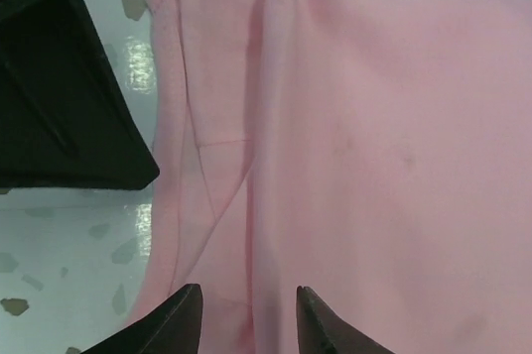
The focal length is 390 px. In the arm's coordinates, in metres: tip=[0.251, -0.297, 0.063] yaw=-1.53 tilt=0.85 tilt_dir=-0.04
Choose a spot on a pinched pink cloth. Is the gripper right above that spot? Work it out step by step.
Pinched pink cloth: at (360, 143)
Spot straight below the gripper: (242, 278)
Offset right in the picture ≈ 0.056 m
Offset up in the picture ≈ 0.068 m
Picture right, in the arm's axes = (cos(yaw), sin(yaw)) = (cos(-1.53), sin(-1.53)) = (0.041, -0.999)
Picture up, in the arm's axes = (-sin(yaw), cos(yaw)) = (0.999, 0.041)
Move = offset right · picture right + offset up · picture up = 0.056 · (0.041, -0.999) + 0.068 · (0.999, 0.041) = (0.070, -0.053) m
New position = tip + move = (0.251, -0.297) + (0.070, -0.053) = (0.321, -0.350) m
Distance to move = √(0.070² + (-0.053)²) = 0.088 m
Lined up (within 0.02 m)? 0.088 ≥ 0.02, so no
